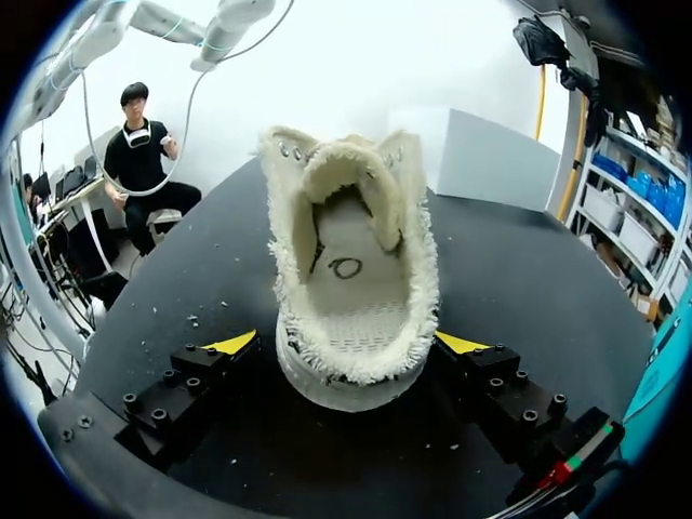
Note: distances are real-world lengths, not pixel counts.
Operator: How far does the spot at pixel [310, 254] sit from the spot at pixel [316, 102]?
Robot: 1.378m
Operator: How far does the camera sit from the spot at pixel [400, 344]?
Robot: 0.072m
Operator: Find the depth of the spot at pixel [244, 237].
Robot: 0.200m
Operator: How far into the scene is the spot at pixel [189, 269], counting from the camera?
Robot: 0.157m
